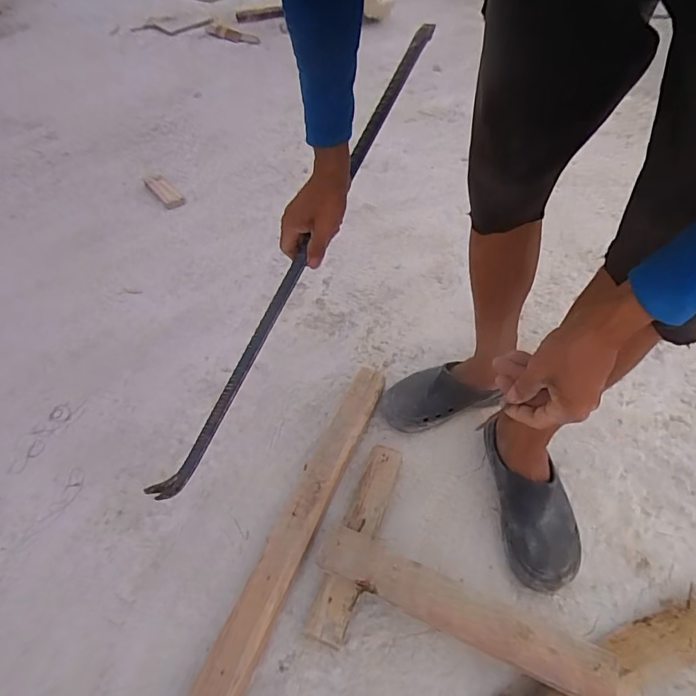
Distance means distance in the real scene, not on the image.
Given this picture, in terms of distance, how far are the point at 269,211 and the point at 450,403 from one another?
788mm

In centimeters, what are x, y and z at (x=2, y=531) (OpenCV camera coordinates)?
(-55.7, 29.6, 75.3)

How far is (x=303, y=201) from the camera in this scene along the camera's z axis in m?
0.589

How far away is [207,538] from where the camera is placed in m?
0.741

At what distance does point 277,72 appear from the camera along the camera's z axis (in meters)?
2.058

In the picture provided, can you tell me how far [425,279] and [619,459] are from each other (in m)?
0.552

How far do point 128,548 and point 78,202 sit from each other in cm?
108.3

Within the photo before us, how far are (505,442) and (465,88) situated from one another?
165.1cm

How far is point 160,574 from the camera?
27.76 inches

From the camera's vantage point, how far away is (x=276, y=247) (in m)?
1.226

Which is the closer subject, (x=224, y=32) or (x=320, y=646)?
(x=320, y=646)

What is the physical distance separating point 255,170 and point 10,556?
3.910 ft

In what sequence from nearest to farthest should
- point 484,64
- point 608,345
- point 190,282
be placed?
point 608,345
point 484,64
point 190,282

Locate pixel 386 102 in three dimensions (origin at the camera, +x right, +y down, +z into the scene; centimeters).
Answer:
(5.3, -33.5, 63.8)

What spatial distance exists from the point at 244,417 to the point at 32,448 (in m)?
0.388

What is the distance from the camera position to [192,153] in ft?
5.178

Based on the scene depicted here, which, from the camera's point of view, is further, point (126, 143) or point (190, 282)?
point (126, 143)

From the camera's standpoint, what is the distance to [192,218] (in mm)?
1322

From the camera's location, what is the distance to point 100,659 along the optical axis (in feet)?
2.067

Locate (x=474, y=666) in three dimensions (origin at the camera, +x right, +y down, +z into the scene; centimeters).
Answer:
(16.6, 41.9, 61.2)

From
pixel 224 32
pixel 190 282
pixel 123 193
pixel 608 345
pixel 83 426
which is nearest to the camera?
pixel 608 345

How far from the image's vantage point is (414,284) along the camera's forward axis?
1.109m

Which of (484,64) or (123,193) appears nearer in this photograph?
(484,64)
